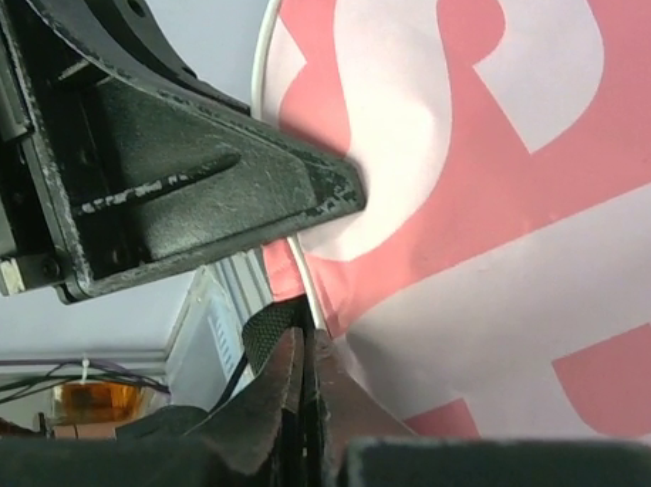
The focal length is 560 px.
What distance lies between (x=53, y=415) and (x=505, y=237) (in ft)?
2.934

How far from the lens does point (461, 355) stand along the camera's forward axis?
0.415 ft

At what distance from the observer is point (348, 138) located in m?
0.142

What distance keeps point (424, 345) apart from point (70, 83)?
4.81 inches

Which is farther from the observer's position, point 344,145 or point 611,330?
point 344,145

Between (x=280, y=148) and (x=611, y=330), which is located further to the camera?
(x=280, y=148)

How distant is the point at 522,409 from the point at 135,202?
0.116 metres

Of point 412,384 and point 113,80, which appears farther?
point 113,80

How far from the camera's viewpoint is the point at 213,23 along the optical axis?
0.491 metres

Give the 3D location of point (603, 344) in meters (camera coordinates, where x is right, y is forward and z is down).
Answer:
(0.059, 0.118, 0.021)

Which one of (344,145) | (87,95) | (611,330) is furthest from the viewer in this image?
(87,95)

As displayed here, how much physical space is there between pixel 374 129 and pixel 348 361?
5.8cm

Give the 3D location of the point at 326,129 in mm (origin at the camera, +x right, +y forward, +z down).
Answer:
(0, 146, -29)

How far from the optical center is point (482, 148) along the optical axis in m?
0.131

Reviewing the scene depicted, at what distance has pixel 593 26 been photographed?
13.2 cm

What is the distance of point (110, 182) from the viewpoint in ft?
0.540

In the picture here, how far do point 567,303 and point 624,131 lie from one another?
0.040m

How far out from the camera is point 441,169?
0.431 ft

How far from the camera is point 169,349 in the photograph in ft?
2.470

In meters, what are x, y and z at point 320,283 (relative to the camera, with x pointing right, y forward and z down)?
(-0.001, 0.148, 0.011)

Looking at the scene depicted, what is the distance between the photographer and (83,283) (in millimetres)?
153

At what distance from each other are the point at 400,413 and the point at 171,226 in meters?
0.082

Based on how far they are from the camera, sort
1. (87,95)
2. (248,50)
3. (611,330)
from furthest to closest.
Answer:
(248,50) → (87,95) → (611,330)
